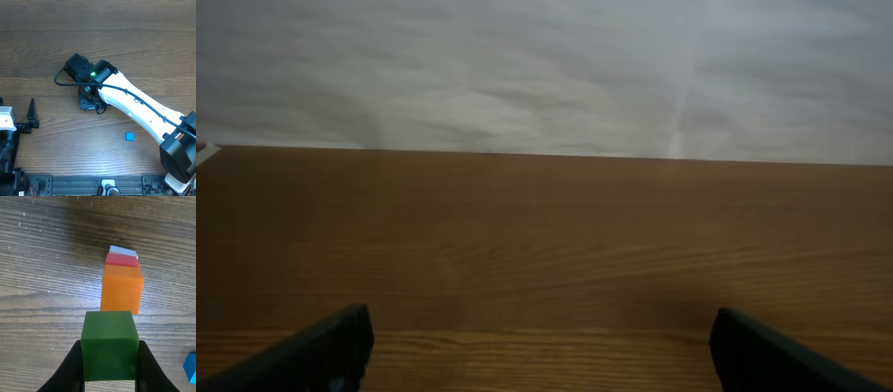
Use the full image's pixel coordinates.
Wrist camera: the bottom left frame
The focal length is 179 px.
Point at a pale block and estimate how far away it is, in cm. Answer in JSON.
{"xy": [123, 250], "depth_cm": 17.1}
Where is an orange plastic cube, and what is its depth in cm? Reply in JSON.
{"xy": [122, 291], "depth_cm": 11.9}
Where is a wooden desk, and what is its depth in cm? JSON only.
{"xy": [0, 261], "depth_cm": 19.0}
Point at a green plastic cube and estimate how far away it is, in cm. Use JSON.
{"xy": [109, 338], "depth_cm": 8.2}
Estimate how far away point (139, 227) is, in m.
0.171
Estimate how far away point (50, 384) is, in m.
0.063
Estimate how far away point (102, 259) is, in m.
0.185
